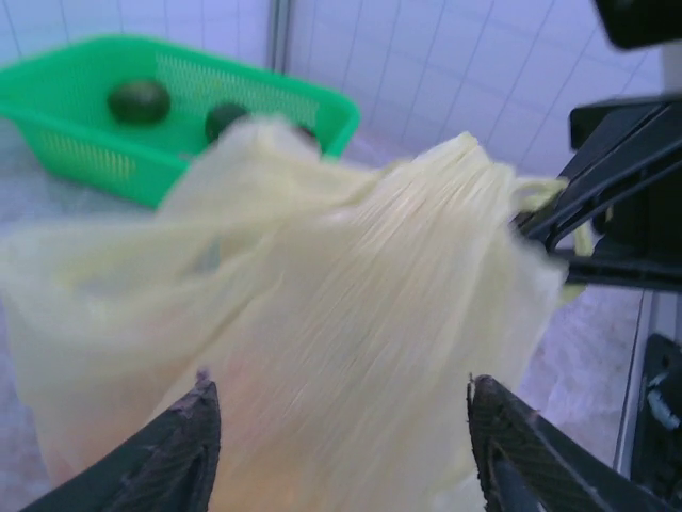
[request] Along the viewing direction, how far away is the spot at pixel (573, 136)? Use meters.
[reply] 0.185 meters
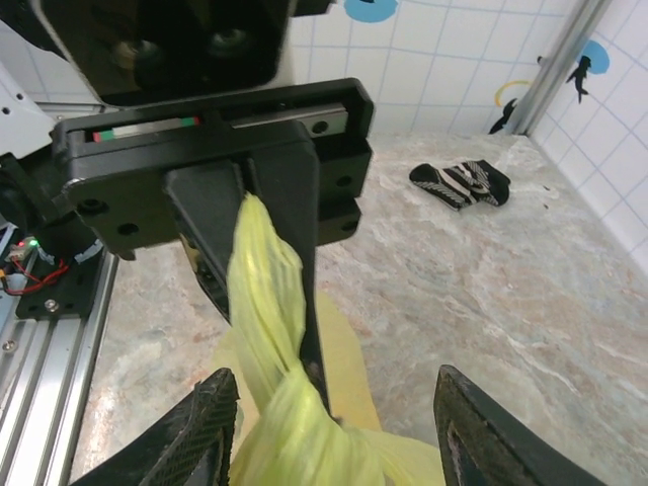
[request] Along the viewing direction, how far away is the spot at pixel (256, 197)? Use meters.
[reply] 0.107 meters
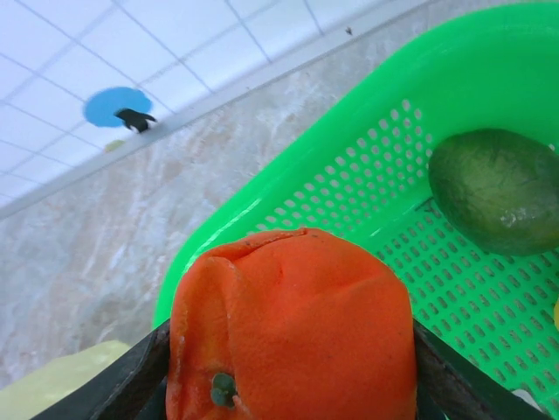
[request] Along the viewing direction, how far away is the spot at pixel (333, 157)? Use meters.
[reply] 0.180 meters
